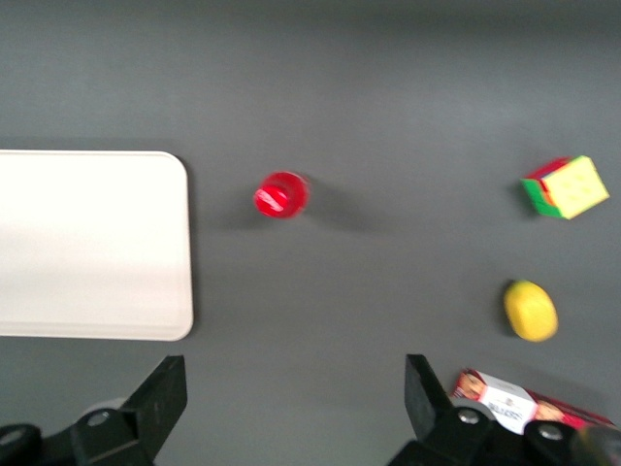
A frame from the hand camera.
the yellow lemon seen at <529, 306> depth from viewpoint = 48 cm
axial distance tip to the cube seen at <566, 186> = 30 cm
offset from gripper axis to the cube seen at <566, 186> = 31 cm right and 7 cm up
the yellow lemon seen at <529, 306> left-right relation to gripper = right
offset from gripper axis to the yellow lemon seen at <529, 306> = 29 cm right and 8 cm down
